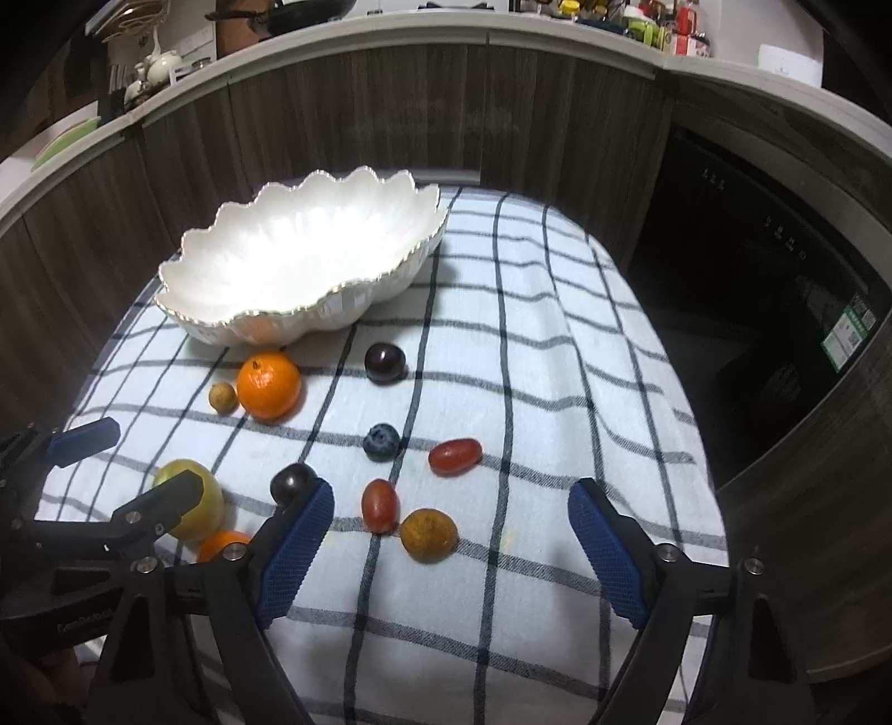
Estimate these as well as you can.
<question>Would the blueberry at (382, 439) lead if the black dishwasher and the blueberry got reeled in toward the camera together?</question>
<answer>yes</answer>
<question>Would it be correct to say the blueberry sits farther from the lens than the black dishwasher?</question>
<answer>no</answer>
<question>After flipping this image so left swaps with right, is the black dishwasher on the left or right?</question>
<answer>left</answer>
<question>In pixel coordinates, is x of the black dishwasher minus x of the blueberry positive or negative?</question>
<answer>positive</answer>
